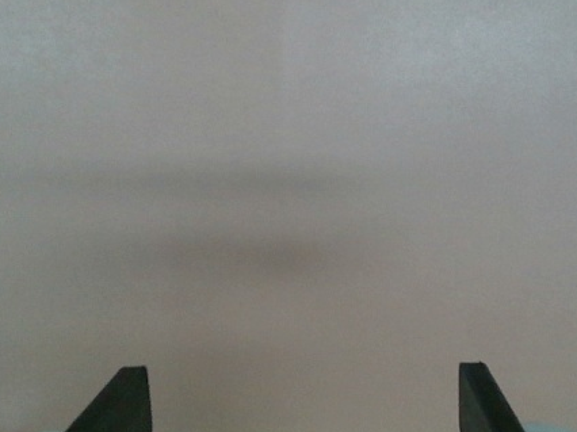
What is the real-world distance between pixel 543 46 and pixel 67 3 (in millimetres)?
562

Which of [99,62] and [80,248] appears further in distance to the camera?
[80,248]

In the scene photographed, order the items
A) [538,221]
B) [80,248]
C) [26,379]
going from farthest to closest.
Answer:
[26,379] > [80,248] > [538,221]

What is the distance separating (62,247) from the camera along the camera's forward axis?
0.707 metres

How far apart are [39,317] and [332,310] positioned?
0.389 meters

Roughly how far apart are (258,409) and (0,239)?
0.402 m

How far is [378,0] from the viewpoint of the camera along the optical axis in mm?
574

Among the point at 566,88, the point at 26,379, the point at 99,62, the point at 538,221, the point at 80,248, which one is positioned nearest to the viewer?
the point at 566,88

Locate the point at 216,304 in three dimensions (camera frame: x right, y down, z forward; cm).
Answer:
(-9.0, 11.1, 68.7)

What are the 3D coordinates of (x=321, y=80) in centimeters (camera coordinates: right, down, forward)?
(3.9, -15.9, 60.4)

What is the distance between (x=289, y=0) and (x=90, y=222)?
0.372 m

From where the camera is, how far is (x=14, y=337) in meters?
0.747

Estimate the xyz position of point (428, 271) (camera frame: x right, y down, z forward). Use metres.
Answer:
(0.171, 0.068, 0.631)

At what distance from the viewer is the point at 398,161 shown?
1.997ft

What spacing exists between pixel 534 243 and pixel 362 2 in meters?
0.348

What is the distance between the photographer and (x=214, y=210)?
0.661m

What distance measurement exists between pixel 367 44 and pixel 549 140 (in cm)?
23.8

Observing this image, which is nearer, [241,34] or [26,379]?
[241,34]

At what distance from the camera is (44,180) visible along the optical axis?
2.269ft

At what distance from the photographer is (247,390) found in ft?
2.314

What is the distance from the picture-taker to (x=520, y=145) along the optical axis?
58.0 cm

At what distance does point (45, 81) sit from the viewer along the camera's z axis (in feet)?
2.177

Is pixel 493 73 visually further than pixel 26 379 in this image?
No
